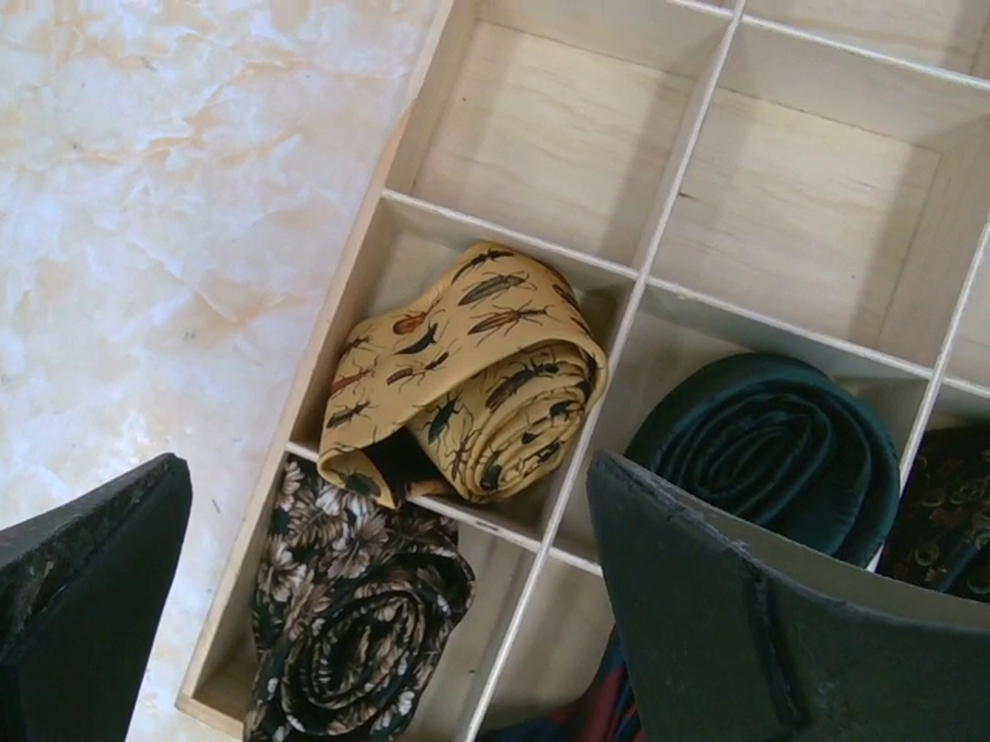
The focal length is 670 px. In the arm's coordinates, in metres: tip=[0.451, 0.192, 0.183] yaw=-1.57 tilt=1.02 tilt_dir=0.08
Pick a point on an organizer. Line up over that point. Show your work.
Organizer: at (772, 163)
Spot straight below the gripper: (431, 470)
Error right in the image ≈ 0.151 m
Error up in the image ≈ 0.136 m
Image right, in the arm's axes = (cos(yaw), sin(yaw)) = (cos(-1.57), sin(-1.57)) = (0.001, -1.000)
Image up, in the arm's axes = (-sin(yaw), cos(yaw)) = (1.000, 0.001)
Move = error right × image right + error up × image up = 0.151 × (0.001, -1.000) + 0.136 × (1.000, 0.001) = (0.136, -0.151) m
Goal = tip + move = (0.451, 0.192) + (0.136, -0.151) = (0.587, 0.041) m
Distance to move = √(0.136² + (-0.151)²) = 0.203 m
Lined up before the move (within 0.02 m)? 0.203 ≥ 0.02, so no
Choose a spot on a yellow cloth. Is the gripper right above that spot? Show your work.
Yellow cloth: at (471, 371)
Spot straight below the gripper: (431, 470)
Error right in the image ≈ 0.017 m
Error up in the image ≈ 0.033 m
Image right, in the arm's axes = (cos(yaw), sin(yaw)) = (cos(-1.57), sin(-1.57)) = (0.001, -1.000)
Image up, in the arm's axes = (-sin(yaw), cos(yaw)) = (1.000, 0.001)
Move = error right × image right + error up × image up = 0.017 × (0.001, -1.000) + 0.033 × (1.000, 0.001) = (0.033, -0.017) m
Goal = tip + move = (0.451, 0.192) + (0.033, -0.017) = (0.484, 0.175) m
Distance to move = √(0.033² + (-0.017)²) = 0.037 m
Lined up (within 0.02 m)? 0.037 ≥ 0.02, so no
